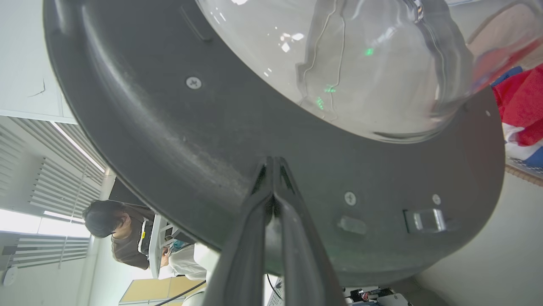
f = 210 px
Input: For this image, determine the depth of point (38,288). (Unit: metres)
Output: 2.21
